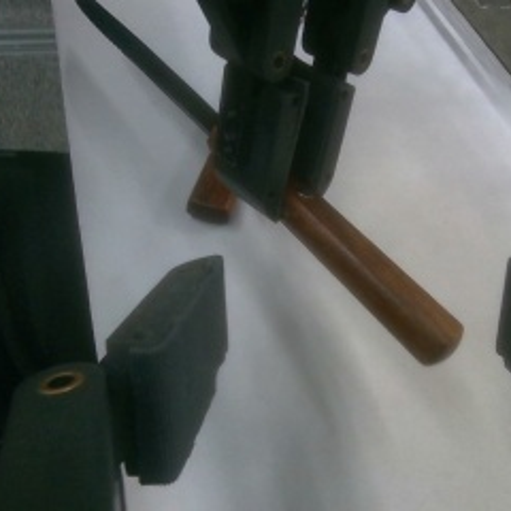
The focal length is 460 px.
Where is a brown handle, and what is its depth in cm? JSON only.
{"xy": [394, 299], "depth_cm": 12.1}
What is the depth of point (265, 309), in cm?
16.2
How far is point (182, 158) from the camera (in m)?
0.190
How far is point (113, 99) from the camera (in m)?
0.199
